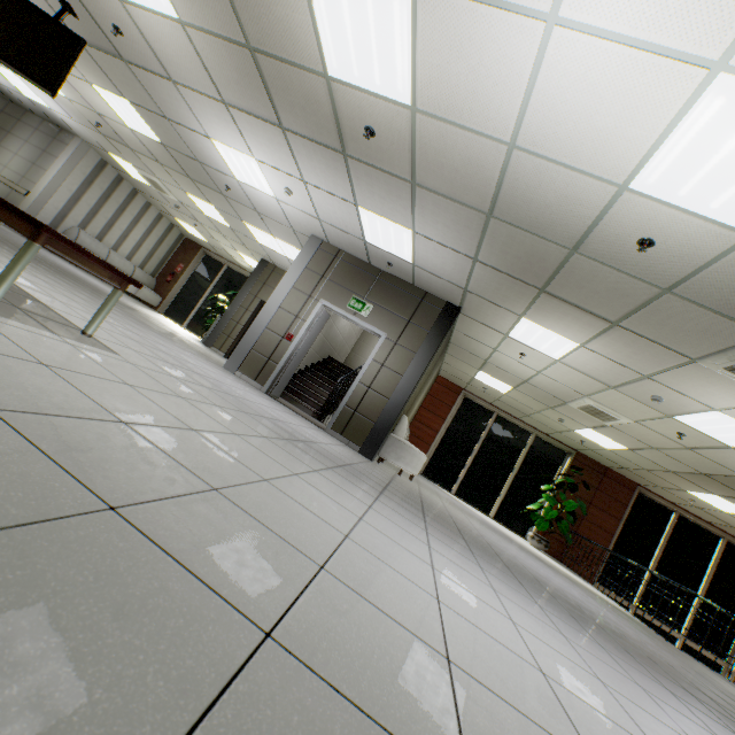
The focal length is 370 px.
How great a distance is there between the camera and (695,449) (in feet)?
22.7

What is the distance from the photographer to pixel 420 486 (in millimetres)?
7605

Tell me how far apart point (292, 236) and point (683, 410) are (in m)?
8.13

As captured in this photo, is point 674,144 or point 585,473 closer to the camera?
point 674,144

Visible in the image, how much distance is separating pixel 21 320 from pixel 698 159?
448cm

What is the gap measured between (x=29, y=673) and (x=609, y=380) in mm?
7429

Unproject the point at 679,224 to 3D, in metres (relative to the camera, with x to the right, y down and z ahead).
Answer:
(2.62, -1.20, 3.09)

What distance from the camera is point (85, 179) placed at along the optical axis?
1130 cm

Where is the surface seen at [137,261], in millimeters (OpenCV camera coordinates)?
(-8880, -4097, 14172)

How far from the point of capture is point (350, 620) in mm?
1078

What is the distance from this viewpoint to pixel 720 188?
8.78ft

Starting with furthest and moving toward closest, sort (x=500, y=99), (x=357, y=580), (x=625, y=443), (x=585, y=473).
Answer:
(x=585, y=473)
(x=625, y=443)
(x=500, y=99)
(x=357, y=580)

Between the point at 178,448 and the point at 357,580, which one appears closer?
the point at 357,580

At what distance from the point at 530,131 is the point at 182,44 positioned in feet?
14.4

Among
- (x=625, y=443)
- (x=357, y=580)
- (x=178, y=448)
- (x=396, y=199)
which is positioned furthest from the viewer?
(x=625, y=443)

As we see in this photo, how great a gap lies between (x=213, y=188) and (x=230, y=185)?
1061 millimetres

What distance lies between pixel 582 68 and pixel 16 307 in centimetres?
402

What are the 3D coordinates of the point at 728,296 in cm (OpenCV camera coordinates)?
(341, -67, 347)

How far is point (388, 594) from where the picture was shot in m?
1.42

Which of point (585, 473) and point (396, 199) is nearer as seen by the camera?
point (396, 199)

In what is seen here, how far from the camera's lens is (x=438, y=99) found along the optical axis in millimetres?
3273

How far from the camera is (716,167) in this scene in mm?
2568

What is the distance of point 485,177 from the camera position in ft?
12.4
